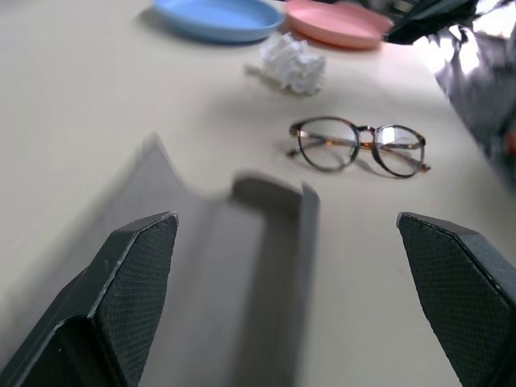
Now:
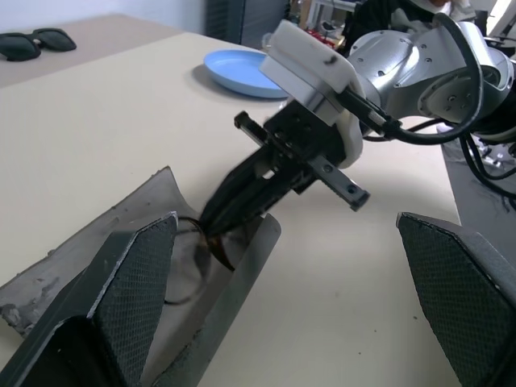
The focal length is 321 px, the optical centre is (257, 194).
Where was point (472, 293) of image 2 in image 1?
on the gripper
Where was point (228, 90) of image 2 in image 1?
[190, 37]
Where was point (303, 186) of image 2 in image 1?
moved
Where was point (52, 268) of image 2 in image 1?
[14, 319]
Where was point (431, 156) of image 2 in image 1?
[432, 93]
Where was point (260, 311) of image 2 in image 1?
[327, 316]
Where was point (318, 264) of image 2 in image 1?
[369, 238]
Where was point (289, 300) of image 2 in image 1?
[355, 292]
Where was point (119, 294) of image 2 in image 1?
on the gripper
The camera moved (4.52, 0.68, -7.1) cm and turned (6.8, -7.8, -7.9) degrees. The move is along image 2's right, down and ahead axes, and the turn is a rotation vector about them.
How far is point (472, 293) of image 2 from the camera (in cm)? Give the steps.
In image 1: it moves with the camera, so can't triangulate
Depth by eye: about 6.8 cm
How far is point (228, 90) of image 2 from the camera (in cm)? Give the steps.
In image 1: (190, 37)
Lens distortion: small
Without the rotation = (190, 37) rotated by (-6.8, 7.8, 7.9) degrees = (255, 79)
Shift in x = 255 - 228 = 27 px
Pixels from centre = 255 - 257 = -2 px
Depth = (focal length * move right - pixels from centre * move ahead) / shift = (321 * 4.52 - (-2) * (-7.1)) / 27 = (1450.92 - 14.2) / 27 = 1436.72 / 27 = 53.2 cm
